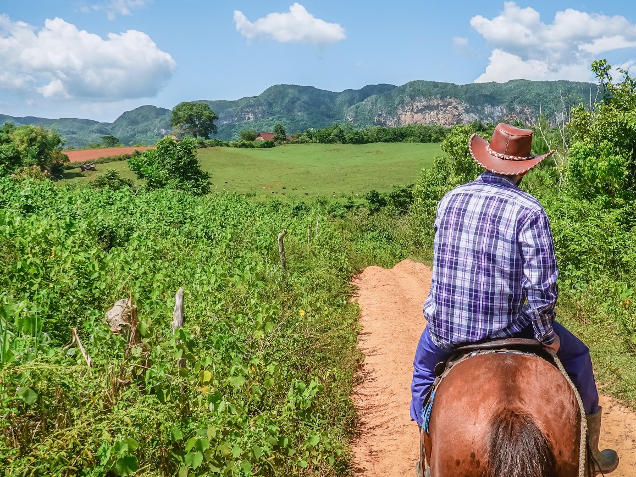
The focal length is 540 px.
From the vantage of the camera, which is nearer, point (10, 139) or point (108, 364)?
point (108, 364)

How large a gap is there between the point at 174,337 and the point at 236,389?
0.70 m

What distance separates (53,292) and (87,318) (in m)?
0.47

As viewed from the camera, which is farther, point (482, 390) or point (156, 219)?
point (156, 219)

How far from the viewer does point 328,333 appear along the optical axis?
8.49m

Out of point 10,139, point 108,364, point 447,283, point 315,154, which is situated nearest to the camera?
point 447,283

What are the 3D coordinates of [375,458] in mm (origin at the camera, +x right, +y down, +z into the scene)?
(633, 2331, 5824)

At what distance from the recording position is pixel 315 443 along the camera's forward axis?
465cm

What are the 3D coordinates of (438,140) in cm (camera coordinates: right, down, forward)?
(1731, -1396, 7574)

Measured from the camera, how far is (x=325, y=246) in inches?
748

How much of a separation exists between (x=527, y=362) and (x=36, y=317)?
376 centimetres

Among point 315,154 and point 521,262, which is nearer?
point 521,262

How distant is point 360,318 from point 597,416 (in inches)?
319

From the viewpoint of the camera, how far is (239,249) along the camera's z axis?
1480cm

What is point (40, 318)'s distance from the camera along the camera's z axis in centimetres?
496

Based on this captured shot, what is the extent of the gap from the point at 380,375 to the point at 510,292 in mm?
5455

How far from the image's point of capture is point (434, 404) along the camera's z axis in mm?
3021

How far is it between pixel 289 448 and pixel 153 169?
46270 mm

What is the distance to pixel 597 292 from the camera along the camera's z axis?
366 inches

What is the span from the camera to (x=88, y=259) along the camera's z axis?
6788 millimetres

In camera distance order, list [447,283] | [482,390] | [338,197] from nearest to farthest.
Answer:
[482,390] < [447,283] < [338,197]

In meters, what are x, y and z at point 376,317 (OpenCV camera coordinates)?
(1.31, 1.70, 11.79)

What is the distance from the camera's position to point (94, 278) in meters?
6.74
